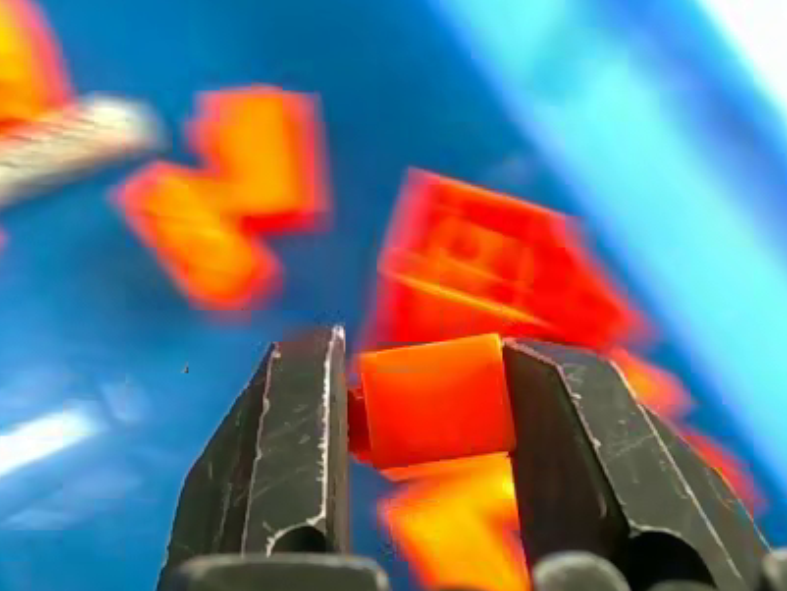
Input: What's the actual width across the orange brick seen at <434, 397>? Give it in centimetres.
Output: 1.9 centimeters
